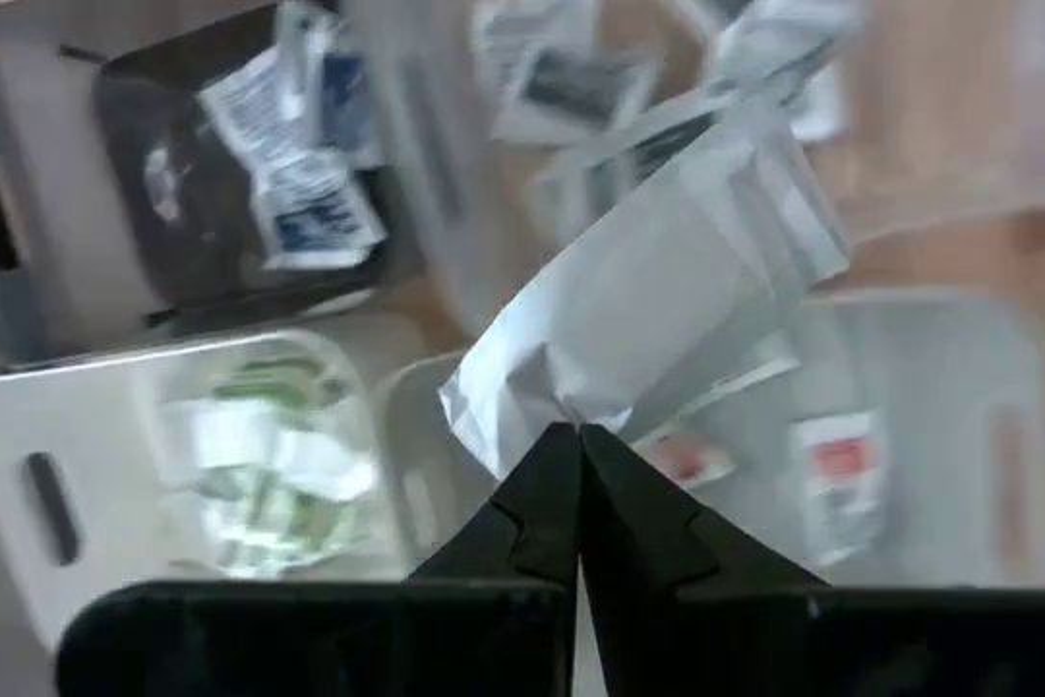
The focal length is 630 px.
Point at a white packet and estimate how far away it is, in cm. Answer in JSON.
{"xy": [660, 281], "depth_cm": 12.6}
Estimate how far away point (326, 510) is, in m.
0.32
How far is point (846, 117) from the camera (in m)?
0.24
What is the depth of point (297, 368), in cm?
27.6
